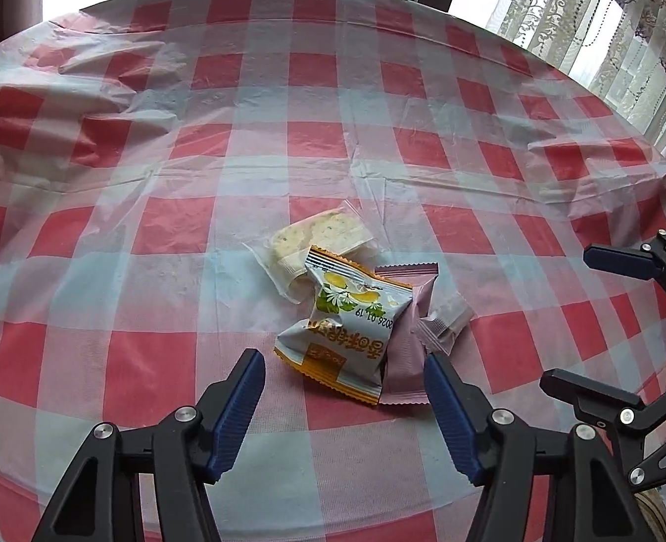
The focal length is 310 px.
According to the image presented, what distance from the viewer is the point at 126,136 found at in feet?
0.763

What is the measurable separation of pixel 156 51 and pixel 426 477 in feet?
1.551

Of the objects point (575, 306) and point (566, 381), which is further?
point (575, 306)

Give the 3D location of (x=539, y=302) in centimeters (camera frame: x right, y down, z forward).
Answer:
(17.1, 2.6, 21.0)

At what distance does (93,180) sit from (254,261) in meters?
0.187

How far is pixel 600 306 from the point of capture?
22.5 centimetres

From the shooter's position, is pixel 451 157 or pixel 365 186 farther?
pixel 451 157

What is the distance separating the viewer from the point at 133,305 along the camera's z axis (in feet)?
0.505

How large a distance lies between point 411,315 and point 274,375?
3.05 inches

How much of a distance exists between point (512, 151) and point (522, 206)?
3.82 inches

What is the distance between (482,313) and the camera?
0.635 feet

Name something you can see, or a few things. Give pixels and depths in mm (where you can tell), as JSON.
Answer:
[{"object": "wrinkled red-and-white checked plastic cloth", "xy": [199, 156], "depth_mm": 241}, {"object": "pink packet", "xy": [409, 339], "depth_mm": 150}, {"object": "orange-edged white packet", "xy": [348, 324], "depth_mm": 140}, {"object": "small clear-wrapped bar", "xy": [444, 322]}, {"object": "clear-wrapped pale biscuit", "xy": [320, 241]}]

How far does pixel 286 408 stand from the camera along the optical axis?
14.0 cm

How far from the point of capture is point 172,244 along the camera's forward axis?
0.184m

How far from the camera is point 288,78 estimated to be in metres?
0.292

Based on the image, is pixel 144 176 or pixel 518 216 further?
pixel 518 216

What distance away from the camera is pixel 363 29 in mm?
307

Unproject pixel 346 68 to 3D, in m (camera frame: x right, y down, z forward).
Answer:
(0.014, -0.239, 0.305)
